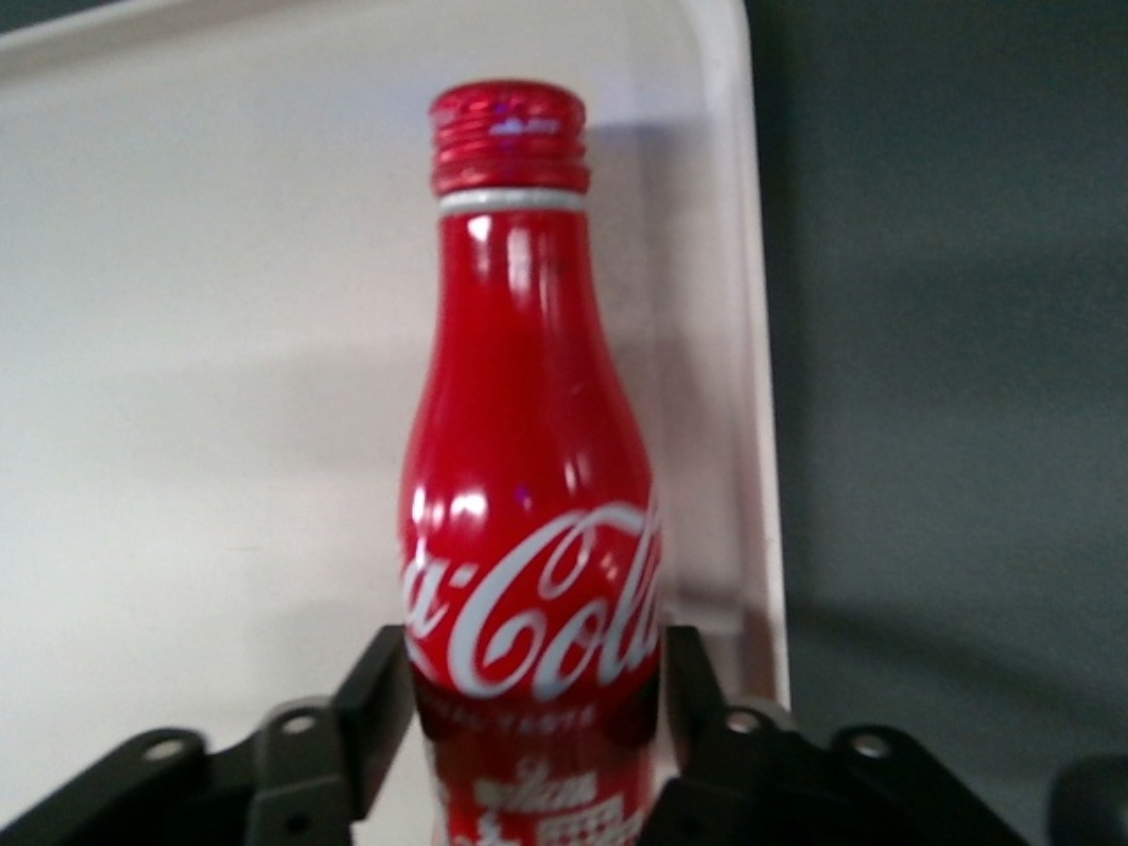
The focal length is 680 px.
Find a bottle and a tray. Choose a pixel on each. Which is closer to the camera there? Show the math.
Bottle: at (526, 501), depth ≈ 11.5 cm
Tray: at (217, 203), depth ≈ 18.4 cm
Depths: 11.5 < 18.4
Closer to the camera: bottle
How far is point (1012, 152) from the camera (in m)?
0.139
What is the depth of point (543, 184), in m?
0.118
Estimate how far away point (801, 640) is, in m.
0.169
